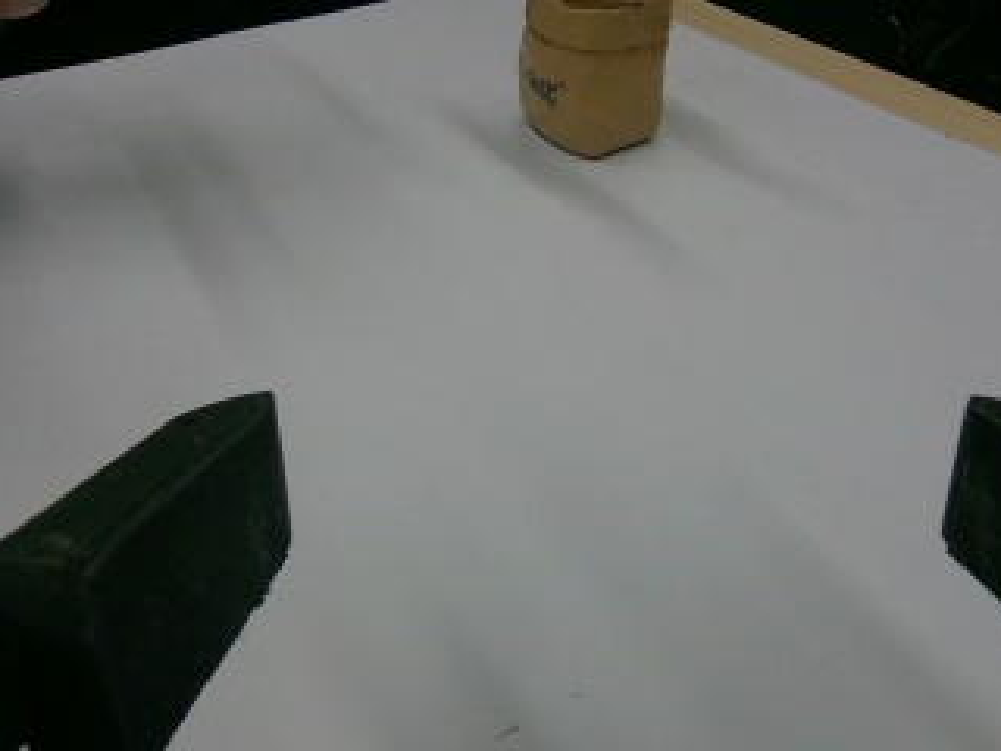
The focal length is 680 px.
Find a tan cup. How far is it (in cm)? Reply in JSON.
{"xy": [595, 39], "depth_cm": 31.8}
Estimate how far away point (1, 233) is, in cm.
32.7
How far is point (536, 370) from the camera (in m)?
0.256
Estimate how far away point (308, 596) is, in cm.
19.4
